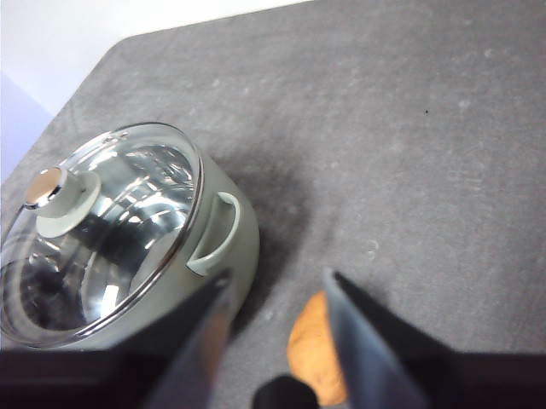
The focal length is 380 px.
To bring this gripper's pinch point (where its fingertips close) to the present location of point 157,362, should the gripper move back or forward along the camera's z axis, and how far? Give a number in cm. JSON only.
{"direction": "back", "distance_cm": 6.6}

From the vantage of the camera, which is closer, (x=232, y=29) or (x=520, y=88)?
(x=520, y=88)

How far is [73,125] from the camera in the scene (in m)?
0.809

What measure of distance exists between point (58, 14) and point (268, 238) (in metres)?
0.898

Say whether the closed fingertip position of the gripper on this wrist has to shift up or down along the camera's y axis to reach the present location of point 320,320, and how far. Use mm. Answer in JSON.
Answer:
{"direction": "down", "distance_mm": 69}

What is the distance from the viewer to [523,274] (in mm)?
320

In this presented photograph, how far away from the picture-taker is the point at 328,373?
29.3 cm

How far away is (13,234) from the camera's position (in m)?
0.406

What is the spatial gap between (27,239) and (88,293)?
0.088 meters

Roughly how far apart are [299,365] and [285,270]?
0.123 m

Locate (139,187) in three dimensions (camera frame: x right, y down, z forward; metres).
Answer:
(-0.159, -0.018, 0.437)

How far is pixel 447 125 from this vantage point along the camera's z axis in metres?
0.430

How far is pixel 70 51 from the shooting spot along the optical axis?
1.067 m

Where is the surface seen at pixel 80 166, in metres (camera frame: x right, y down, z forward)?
(-0.218, -0.040, 0.423)

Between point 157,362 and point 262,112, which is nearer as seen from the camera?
point 157,362

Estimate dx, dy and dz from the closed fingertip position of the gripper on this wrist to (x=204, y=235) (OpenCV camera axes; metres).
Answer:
(-0.063, 0.001, 0.189)

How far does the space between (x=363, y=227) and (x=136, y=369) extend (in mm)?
362

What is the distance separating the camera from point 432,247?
1.190ft

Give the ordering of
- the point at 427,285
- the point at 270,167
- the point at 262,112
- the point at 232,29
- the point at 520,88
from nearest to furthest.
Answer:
1. the point at 427,285
2. the point at 520,88
3. the point at 270,167
4. the point at 262,112
5. the point at 232,29

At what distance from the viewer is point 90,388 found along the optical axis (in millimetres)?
52

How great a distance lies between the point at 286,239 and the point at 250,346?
0.120m

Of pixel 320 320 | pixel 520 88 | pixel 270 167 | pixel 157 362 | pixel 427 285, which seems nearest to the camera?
pixel 157 362

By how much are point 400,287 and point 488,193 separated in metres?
0.124

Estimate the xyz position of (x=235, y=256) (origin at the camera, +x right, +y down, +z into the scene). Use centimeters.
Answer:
(-4.2, 5.0, 35.8)

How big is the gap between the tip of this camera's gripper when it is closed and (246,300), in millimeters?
293

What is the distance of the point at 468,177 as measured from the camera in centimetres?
38.6

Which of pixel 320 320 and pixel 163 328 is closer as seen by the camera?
pixel 163 328
